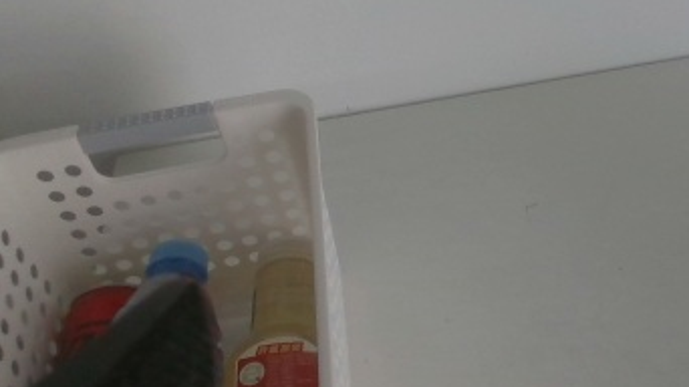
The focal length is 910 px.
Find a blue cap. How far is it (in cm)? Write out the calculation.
Location: (178, 259)
Endpoints: (149, 257), (207, 262)
Size in pixels = √((207 − 149)² + (262 − 257)²) = 58 px
Real size ≈ 3.3 cm
Distance from the camera = focal length × real size / size in pixels = 910 × 3.3 / 58 = 51.8 cm
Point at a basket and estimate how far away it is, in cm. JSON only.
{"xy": [57, 228], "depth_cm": 53.0}
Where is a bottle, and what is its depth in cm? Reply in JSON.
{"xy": [272, 371], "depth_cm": 46.5}
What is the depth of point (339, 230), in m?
0.610
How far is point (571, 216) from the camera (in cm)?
59.7
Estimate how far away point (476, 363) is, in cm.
52.8
